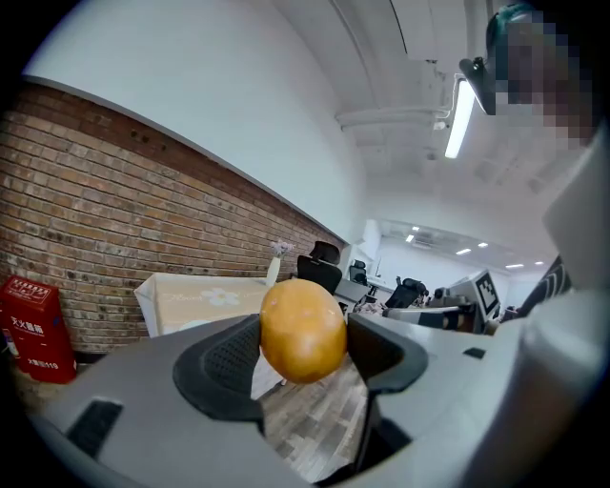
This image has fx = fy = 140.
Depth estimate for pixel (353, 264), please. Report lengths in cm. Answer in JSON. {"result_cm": 315.6}
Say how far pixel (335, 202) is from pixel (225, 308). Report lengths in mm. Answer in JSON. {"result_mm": 1866}
